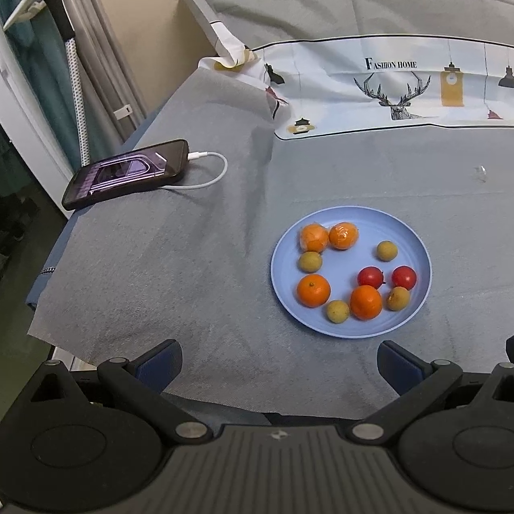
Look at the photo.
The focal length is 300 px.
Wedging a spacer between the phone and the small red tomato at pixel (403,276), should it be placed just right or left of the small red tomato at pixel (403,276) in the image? Left
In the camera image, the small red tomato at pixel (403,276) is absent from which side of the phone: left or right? Left
